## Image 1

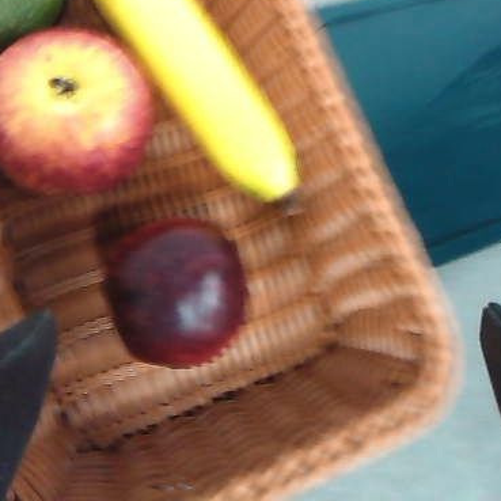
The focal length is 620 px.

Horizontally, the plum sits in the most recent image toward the left.
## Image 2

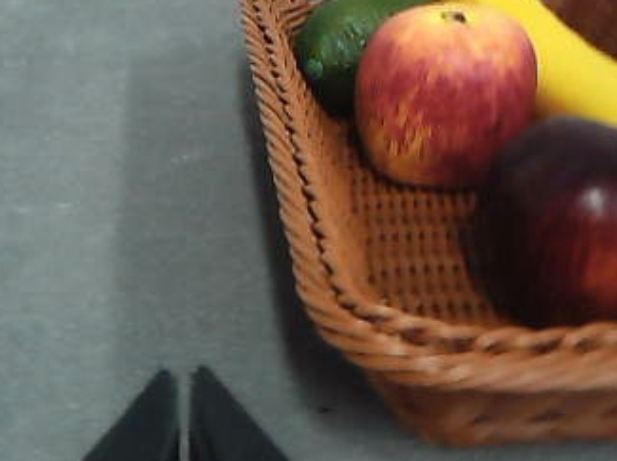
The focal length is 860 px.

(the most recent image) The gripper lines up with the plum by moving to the right.
